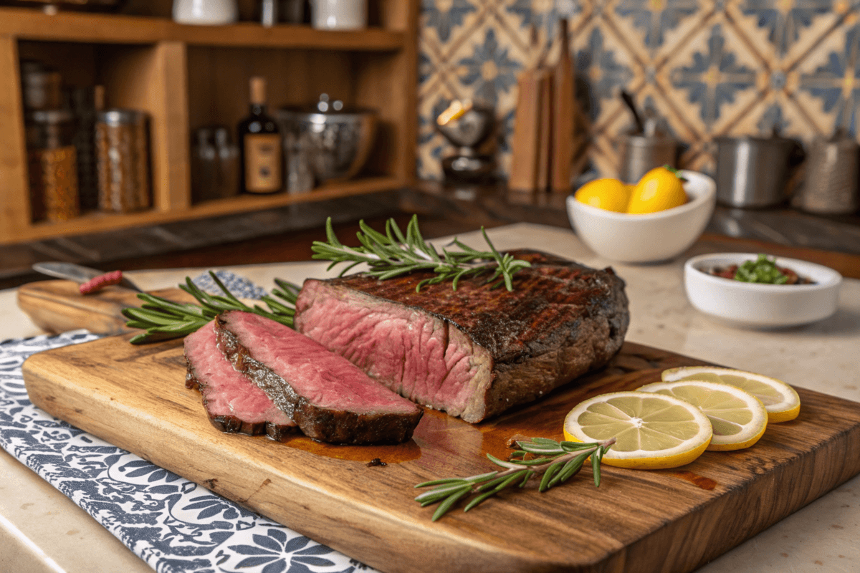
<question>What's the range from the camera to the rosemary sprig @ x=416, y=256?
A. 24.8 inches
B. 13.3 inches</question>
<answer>A</answer>
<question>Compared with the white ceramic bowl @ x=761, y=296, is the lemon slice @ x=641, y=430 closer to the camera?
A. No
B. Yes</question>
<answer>B</answer>
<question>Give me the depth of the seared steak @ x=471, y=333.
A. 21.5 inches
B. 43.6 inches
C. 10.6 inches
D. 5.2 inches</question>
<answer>A</answer>
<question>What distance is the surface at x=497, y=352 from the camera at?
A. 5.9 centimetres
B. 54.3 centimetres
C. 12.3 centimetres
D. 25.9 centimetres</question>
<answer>B</answer>
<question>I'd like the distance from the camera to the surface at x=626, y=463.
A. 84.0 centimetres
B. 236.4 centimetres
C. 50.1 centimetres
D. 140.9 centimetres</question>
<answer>C</answer>
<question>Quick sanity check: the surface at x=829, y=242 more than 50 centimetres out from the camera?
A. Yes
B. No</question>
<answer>A</answer>
